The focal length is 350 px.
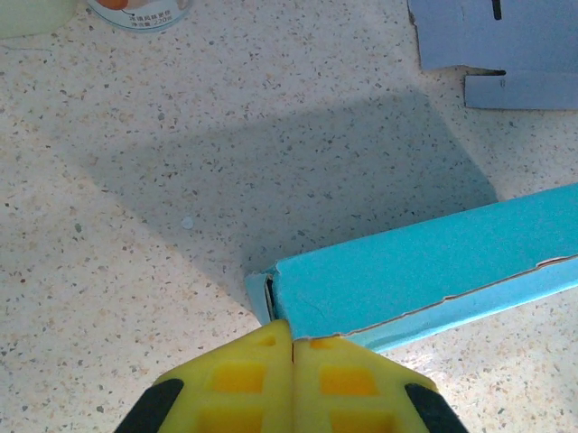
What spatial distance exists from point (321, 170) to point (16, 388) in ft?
0.718

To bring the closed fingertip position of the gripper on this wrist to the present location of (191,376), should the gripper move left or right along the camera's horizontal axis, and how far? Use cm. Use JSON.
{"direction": "left", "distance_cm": 1.9}

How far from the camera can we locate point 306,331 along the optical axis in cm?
8.3

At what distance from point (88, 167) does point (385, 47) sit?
0.732 ft

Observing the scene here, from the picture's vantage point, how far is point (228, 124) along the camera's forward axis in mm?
233

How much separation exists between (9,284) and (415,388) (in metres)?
0.228

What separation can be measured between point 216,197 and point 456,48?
0.205 m

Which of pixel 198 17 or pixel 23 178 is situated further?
pixel 198 17

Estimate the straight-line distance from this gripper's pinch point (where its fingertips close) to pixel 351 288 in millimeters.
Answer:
22

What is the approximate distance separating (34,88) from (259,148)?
143 millimetres

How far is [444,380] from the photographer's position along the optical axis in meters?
0.235

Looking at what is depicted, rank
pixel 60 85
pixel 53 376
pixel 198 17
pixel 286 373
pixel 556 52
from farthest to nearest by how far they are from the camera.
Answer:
pixel 556 52
pixel 198 17
pixel 60 85
pixel 53 376
pixel 286 373

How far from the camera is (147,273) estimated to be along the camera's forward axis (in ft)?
0.697

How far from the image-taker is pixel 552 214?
0.124m

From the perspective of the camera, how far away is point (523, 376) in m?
0.246

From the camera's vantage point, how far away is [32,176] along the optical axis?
20.8cm

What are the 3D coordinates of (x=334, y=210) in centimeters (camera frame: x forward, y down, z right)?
(23.8, -0.4, 3.1)

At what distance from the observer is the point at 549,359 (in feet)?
0.823

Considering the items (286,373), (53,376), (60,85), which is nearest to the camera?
(286,373)

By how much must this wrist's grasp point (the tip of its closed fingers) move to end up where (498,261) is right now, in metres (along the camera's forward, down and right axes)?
(0.014, -0.020, 0.063)

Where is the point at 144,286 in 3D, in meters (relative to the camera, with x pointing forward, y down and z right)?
(0.211, 0.042, -0.087)

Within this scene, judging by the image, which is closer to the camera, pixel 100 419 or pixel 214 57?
pixel 100 419

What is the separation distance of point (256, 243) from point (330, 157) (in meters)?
0.078

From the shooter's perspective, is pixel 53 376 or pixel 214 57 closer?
pixel 53 376

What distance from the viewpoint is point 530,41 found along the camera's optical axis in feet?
0.882

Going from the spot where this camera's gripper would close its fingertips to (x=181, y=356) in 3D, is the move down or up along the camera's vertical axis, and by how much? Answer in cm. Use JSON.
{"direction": "down", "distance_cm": 5.0}

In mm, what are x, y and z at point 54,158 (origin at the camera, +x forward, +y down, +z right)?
(212, -35, -142)
